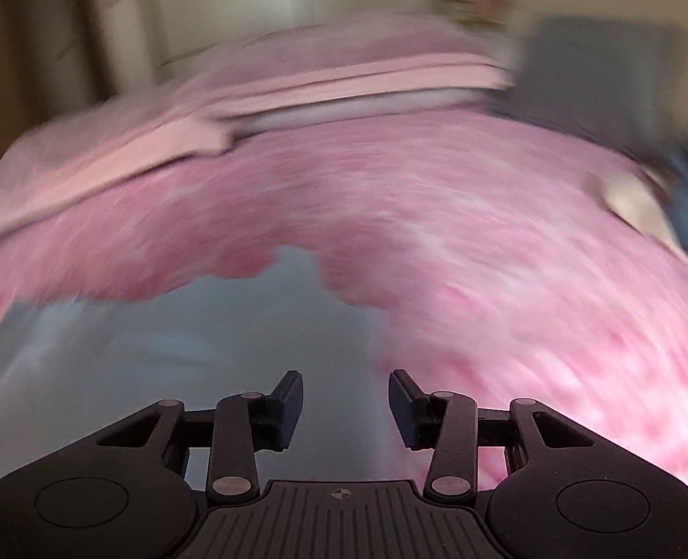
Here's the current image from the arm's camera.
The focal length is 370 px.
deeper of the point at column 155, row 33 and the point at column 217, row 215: The point at column 155, row 33.
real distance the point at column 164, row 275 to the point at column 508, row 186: 18.8 inches.
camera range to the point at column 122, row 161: 26.7 inches.
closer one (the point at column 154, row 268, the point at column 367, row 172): The point at column 154, row 268.
